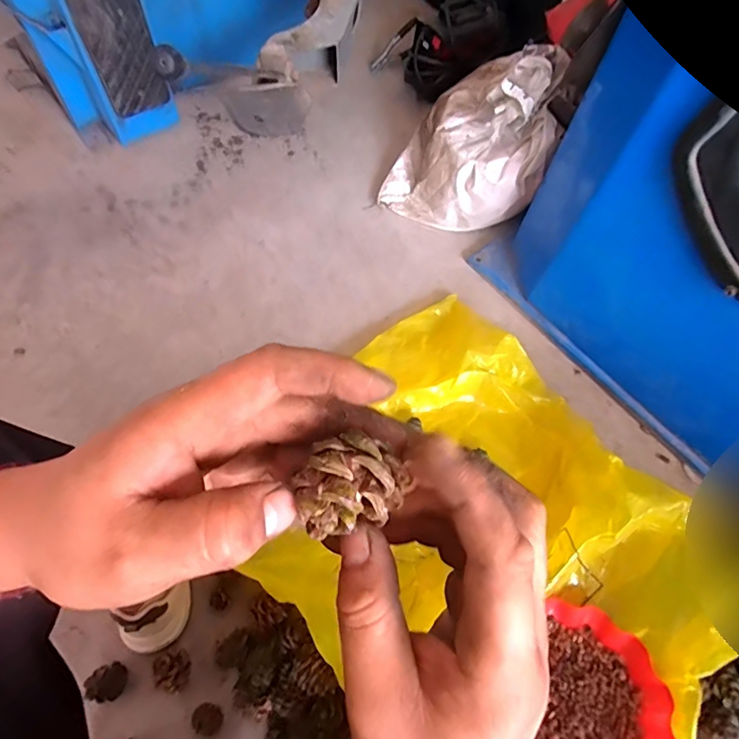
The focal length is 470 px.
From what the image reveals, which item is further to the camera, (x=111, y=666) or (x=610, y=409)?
(x=610, y=409)

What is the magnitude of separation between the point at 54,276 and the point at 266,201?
47.3cm

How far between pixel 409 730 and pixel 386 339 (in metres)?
0.76

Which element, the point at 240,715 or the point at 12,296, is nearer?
the point at 240,715

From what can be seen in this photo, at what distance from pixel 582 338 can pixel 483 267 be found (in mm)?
251

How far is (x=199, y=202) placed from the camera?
1.06m

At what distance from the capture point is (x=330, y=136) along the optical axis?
3.938 feet

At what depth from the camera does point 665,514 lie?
68.4 cm

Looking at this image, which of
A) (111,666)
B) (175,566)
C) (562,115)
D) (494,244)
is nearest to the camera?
(175,566)

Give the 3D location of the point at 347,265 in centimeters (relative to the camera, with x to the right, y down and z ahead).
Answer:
(-4.7, -22.3, 100.3)

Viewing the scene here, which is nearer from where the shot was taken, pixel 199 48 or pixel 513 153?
pixel 513 153

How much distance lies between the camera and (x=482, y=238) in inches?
41.77

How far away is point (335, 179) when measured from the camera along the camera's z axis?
113.5 centimetres

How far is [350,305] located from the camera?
93.5 cm

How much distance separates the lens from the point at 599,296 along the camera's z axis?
2.742 ft

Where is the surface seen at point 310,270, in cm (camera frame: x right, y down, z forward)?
(-12.0, -20.2, 95.4)

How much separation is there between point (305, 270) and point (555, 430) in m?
0.57

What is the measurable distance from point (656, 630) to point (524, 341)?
52.5 cm

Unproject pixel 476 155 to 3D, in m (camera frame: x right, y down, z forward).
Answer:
(0.217, -0.432, 0.943)

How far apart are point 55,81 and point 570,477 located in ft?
4.49

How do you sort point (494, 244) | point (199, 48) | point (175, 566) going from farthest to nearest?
point (199, 48) → point (494, 244) → point (175, 566)

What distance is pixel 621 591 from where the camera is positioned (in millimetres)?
714

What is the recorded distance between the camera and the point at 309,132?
118.2 cm
